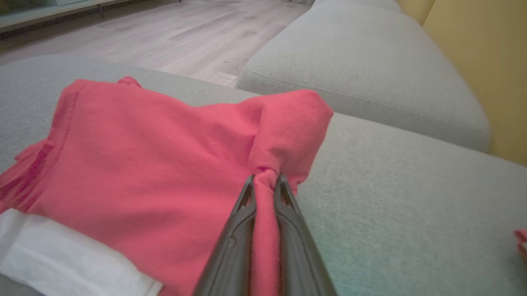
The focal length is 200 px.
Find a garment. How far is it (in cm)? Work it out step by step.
Position in the image: (141, 165)
Endpoints: (156, 279), (169, 97)
Size in the image = sqrt((169 - 156)**2 + (279 - 97)**2) = 182 px
Physical size ~ 10.9 cm
Depth = focal length * physical size / size in the image = 200 * 10.9 / 182 = 12.0 cm
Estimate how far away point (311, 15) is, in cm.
76.3
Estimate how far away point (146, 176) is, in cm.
11.7
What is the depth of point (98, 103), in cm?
14.3
